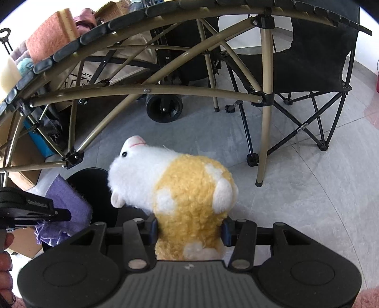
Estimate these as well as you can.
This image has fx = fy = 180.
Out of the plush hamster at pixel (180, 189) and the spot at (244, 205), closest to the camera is the plush hamster at pixel (180, 189).
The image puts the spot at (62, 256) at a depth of 4.9 centimeters.
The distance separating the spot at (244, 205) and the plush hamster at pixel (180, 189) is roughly 43.5 centimeters.
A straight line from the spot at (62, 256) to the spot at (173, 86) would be 24.5 centimeters long.
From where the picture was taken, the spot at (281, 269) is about 4.9 centimeters away.
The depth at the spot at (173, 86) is 23.6 centimeters.
